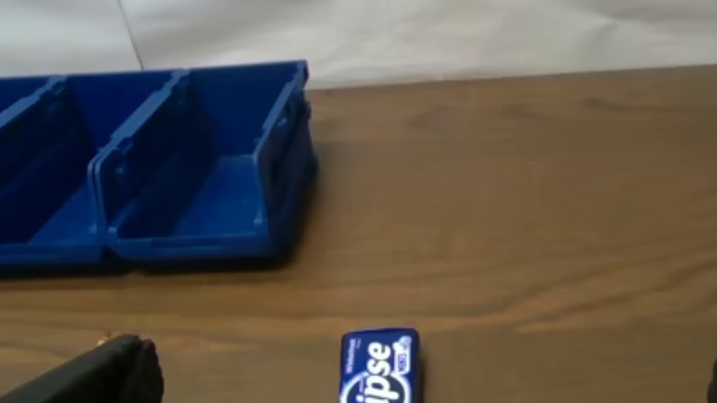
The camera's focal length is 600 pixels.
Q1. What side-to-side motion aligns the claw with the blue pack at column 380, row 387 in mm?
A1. left by 29

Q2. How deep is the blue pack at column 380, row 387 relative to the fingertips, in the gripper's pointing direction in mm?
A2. 112

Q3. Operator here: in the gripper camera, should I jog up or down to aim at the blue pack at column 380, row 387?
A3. down

